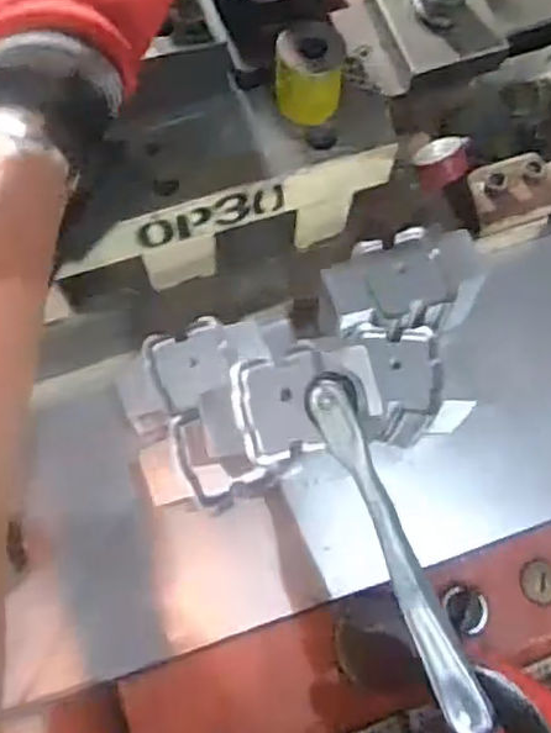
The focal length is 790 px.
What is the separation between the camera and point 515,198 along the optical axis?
0.553 meters

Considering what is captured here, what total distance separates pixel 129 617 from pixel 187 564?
0.168 feet

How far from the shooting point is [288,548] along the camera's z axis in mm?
554

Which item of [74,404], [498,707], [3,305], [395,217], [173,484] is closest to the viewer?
[3,305]

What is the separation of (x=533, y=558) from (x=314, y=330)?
21.9 cm

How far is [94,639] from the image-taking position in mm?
523

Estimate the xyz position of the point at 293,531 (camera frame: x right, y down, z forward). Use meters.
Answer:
(0.012, 0.114, 0.557)

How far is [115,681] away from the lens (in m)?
0.522

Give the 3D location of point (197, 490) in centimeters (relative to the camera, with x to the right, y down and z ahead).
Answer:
(-4.9, 7.6, 49.1)

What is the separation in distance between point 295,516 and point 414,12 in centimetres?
38.9

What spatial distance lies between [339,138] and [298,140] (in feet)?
0.085

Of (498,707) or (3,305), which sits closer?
(3,305)

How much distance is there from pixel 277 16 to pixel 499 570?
15.61 inches

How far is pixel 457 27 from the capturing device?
589 mm

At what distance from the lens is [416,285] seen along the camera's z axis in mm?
515

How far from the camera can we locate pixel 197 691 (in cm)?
52.1

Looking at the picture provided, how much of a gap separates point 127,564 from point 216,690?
0.327 ft

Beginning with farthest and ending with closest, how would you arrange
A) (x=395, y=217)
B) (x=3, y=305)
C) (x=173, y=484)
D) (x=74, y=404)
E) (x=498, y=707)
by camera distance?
1. (x=395, y=217)
2. (x=74, y=404)
3. (x=173, y=484)
4. (x=498, y=707)
5. (x=3, y=305)

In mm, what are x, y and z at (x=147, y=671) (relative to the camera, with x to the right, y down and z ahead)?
(-83, 197, 519)

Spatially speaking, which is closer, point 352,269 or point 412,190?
point 352,269

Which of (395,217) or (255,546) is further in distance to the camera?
(395,217)

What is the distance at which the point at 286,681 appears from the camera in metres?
0.528

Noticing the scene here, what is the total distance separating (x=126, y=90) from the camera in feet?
1.197
